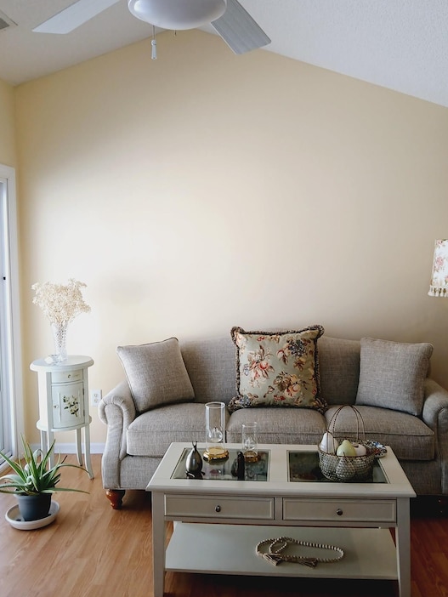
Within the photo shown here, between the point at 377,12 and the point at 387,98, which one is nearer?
the point at 377,12

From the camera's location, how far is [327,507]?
2.47 meters

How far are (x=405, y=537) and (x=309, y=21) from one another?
2674 mm

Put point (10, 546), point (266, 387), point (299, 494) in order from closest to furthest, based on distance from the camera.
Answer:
1. point (299, 494)
2. point (10, 546)
3. point (266, 387)

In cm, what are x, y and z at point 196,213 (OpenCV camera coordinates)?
(-19, -58, 408)

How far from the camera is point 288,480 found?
2546 mm

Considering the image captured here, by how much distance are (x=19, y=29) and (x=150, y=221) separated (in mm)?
1404

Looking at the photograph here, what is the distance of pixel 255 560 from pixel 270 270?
2.00 m

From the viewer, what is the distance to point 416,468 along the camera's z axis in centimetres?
320

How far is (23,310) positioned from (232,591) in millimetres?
2495

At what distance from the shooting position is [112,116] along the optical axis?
13.4 feet

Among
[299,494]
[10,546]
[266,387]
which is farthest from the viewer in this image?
[266,387]

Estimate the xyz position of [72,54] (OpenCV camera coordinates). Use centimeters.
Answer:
(-99, -159, 387)

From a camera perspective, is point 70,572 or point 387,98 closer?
point 70,572

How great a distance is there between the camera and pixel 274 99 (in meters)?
4.00

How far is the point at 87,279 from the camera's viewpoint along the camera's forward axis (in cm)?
417

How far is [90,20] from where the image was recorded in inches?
137

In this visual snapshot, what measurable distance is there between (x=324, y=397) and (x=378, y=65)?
2077mm

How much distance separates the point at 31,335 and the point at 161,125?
1.73 m

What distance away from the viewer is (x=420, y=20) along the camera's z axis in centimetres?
281

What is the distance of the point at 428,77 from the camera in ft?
11.3

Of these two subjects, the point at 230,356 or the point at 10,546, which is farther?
the point at 230,356

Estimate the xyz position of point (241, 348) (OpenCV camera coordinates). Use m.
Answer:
(0.11, 0.31, 3.73)
